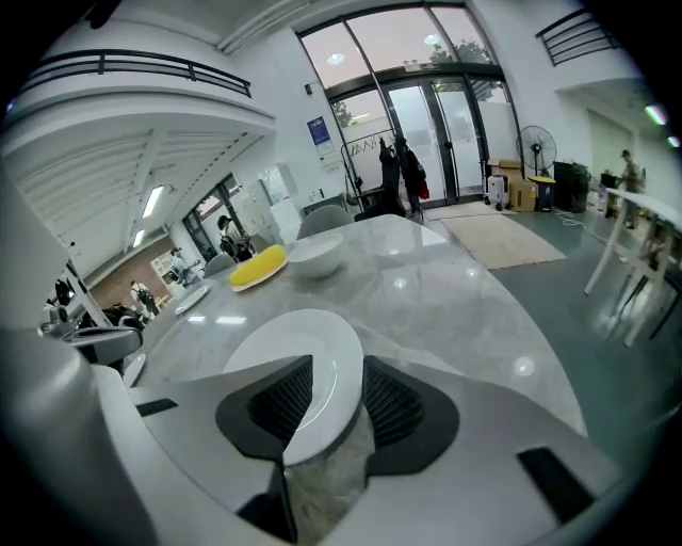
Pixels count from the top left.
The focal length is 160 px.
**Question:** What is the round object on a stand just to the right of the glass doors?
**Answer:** A standing fan

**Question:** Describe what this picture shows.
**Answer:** A gripper is positioned over a white plate on a shiny marble-look table, with a bowl and a yellow item on a plate further back, in a large white room with people in the background.

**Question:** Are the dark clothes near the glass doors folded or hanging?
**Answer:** Hanging

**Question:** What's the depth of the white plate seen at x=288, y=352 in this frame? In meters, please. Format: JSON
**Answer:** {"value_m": 0.154}

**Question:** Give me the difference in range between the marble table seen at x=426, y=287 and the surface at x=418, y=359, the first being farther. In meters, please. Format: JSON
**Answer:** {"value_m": 0.061}

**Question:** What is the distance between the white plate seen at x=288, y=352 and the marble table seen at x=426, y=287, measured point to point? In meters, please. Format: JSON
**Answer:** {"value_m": 0.168}

